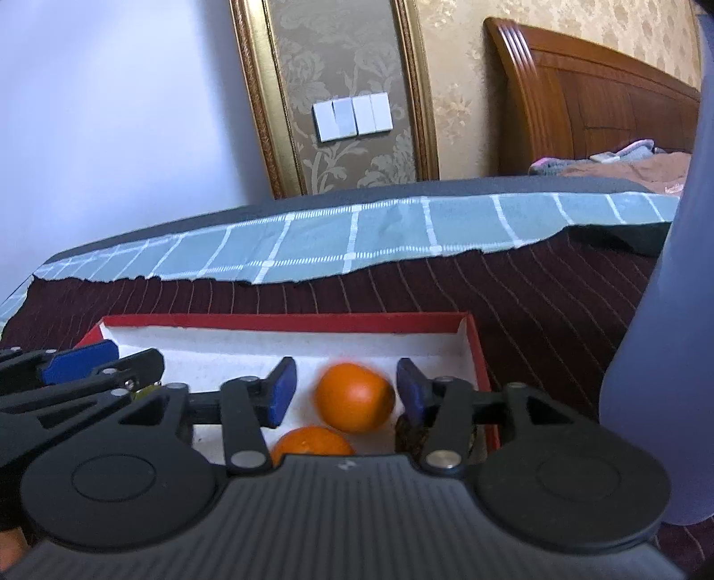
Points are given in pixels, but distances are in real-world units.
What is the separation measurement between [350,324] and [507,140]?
0.848 m

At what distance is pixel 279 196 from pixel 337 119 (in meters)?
0.219

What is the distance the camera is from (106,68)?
55.4cm

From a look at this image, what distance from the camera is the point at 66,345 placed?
285 mm

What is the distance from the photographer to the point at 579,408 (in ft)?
0.497

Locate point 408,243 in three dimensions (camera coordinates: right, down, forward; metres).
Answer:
(0.066, -0.041, 0.347)

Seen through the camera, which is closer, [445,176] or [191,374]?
[191,374]

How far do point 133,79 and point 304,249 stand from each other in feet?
2.364

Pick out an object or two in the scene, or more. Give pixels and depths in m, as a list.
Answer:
- orange [354,397]: 0.128 m

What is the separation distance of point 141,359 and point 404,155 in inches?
29.59

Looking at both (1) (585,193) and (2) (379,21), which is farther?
(2) (379,21)

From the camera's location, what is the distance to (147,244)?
49.2 cm

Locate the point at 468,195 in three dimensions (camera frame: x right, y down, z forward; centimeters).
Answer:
(16.4, -11.6, 41.4)

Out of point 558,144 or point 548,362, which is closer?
point 548,362

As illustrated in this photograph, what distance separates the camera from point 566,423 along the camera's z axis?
6.3 cm

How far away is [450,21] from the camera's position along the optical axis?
25.07 inches

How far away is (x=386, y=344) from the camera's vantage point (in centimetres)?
21.0

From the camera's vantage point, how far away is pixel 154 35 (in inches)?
21.64
